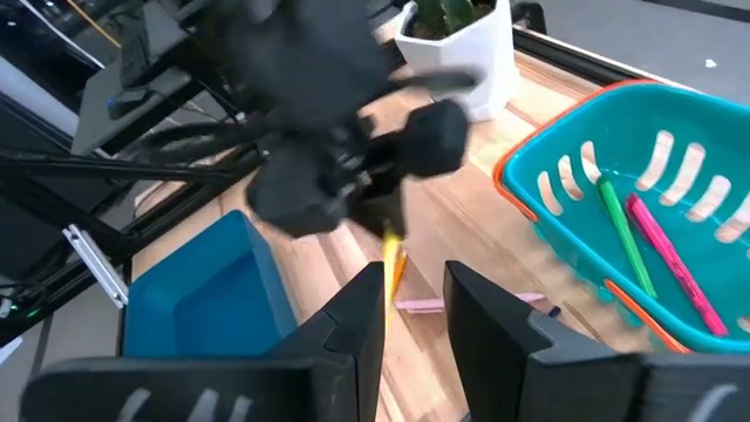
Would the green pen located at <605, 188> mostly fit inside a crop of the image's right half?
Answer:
Yes.
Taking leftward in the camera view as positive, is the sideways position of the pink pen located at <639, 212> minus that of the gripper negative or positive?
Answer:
Negative.
